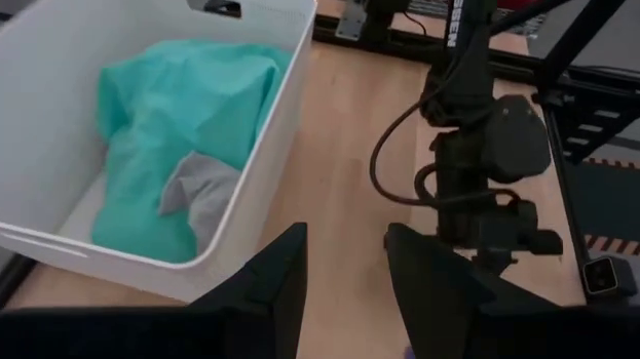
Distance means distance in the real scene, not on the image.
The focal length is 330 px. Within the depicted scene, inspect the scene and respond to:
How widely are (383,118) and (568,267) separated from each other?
0.36 meters

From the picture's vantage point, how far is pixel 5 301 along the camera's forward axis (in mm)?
390

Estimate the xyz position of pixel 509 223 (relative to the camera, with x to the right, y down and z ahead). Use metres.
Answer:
(0.185, 0.043, 0.325)

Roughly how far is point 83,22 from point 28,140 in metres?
0.17

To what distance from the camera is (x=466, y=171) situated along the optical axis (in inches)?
13.64

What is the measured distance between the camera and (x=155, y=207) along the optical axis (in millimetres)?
387

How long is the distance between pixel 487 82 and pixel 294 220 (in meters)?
0.30

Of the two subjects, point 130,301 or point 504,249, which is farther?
point 130,301

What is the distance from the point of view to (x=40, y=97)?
378mm

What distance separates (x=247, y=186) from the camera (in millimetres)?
274

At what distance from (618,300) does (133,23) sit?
76.4 centimetres

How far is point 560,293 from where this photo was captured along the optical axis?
0.45 metres

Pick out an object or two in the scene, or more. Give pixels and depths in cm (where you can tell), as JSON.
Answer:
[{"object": "white bin", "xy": [270, 148]}, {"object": "turquoise garment", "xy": [183, 137], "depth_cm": 39.9}]

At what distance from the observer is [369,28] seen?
697 mm

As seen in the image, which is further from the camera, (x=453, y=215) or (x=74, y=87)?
(x=74, y=87)

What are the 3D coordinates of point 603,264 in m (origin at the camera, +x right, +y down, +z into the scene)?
(0.382, 0.114, 0.444)

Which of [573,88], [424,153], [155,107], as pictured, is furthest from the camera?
[573,88]

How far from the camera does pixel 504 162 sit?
0.30 meters
